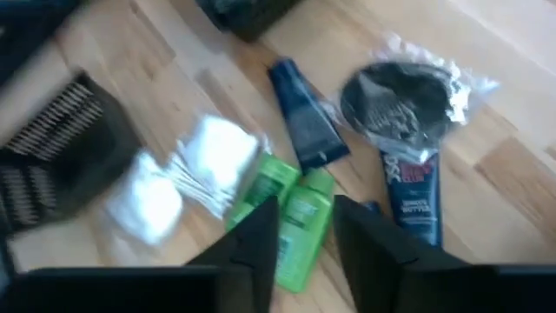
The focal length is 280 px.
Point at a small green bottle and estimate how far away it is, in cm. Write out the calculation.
Position in the image: (307, 209)
Opposite edges: (283, 286), (322, 169)
Apparent size = √((322 − 283)² + (286 − 169)²) = 123 px
Real size ≈ 9.8 cm
Distance from the camera = focal length × real size / apparent size = 280 × 9.8 / 123 = 22.3 cm
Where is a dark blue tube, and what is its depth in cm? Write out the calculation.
Position in the image: (412, 178)
Opposite edges: (390, 200), (439, 198)
Apparent size = √((439 − 390)² + (200 − 198)²) = 49 px
Real size ≈ 3.5 cm
Distance from the camera = focal length × real size / apparent size = 280 × 3.5 / 49 = 20.0 cm
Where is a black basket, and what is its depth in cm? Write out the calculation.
Position in the image: (68, 155)
Opposite edges: (22, 128), (90, 199)
Apparent size = √((90 − 22)² + (199 − 128)²) = 98 px
Real size ≈ 11.2 cm
Distance from the camera = focal length × real size / apparent size = 280 × 11.2 / 98 = 32.0 cm
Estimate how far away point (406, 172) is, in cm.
21.9
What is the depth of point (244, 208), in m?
0.242
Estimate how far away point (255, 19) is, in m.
0.269
